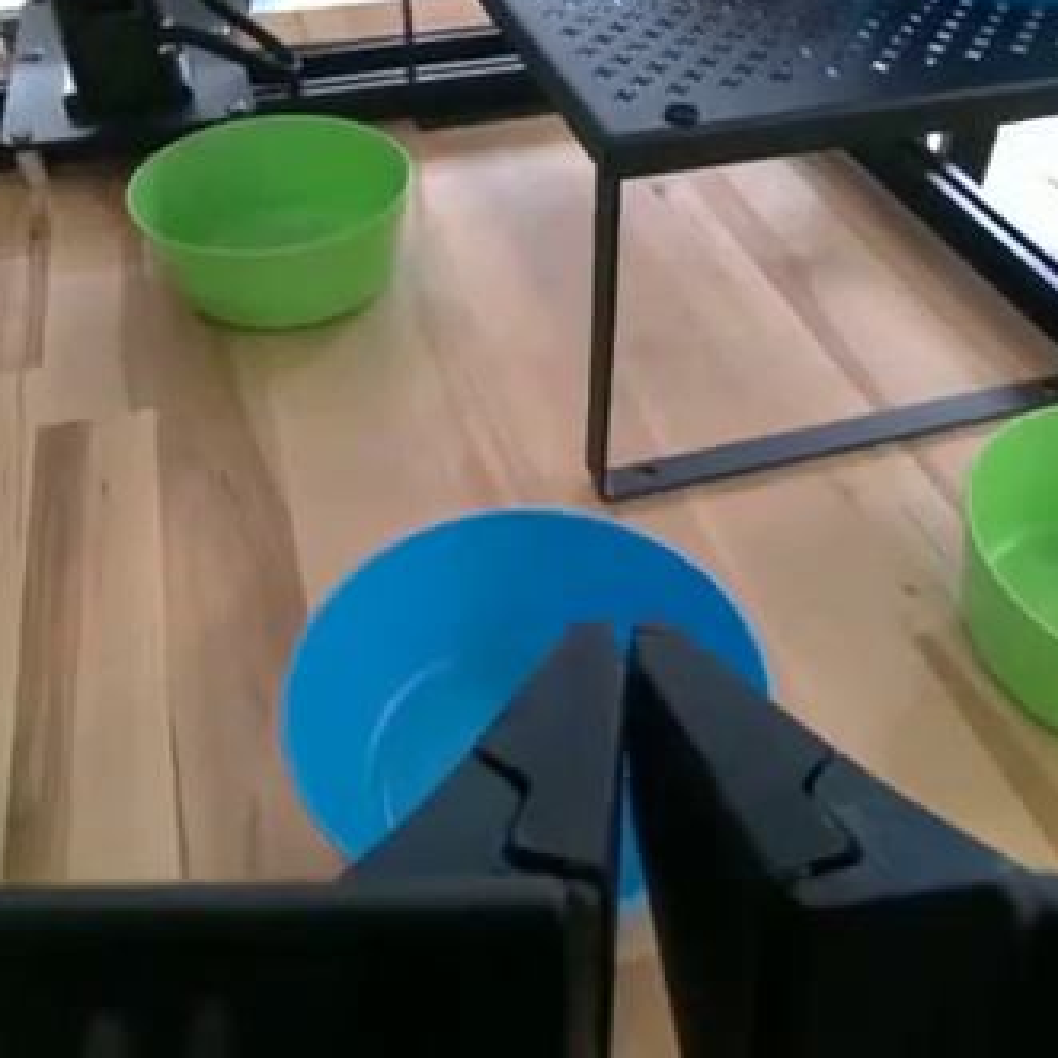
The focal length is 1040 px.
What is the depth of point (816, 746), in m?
0.074
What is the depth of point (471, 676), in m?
0.310
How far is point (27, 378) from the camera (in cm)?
42.0
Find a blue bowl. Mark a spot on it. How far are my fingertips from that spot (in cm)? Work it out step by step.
Where the fingertips would meet: pixel (629, 664), depth ≈ 10.9 cm
Blue bowl: pixel (452, 612), depth ≈ 30.6 cm
Ahead = object depth − fingertip depth = 30.6 − 10.9 = 19.7 cm
Right of the fingertips ≈ -3.3 cm
Down from the fingertips ≈ 1.8 cm
Total distance = √(ahead² + right² + down²) = √(19.7² + (-3.3)² + 1.8²) = 20.1 cm
